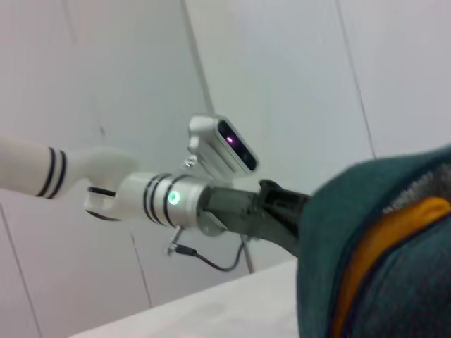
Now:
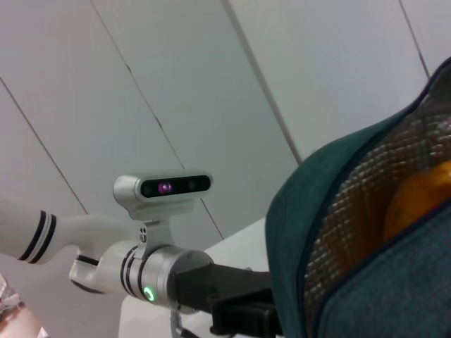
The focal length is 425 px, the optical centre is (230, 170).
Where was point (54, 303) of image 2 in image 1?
out of view
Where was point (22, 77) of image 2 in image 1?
out of view
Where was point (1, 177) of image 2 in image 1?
out of view
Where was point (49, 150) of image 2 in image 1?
out of view
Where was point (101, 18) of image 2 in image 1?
[85, 79]
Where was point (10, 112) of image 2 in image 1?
out of view
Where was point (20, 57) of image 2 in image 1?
out of view
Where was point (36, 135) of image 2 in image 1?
out of view
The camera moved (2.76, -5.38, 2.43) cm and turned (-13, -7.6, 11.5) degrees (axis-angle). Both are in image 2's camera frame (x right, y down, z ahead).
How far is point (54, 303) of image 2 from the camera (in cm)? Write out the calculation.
Same point in image 1: out of view, so can't triangulate
Depth ≈ 149.9 cm
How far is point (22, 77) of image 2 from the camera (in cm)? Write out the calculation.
Same point in image 1: out of view, so can't triangulate
Depth ≈ 132.6 cm
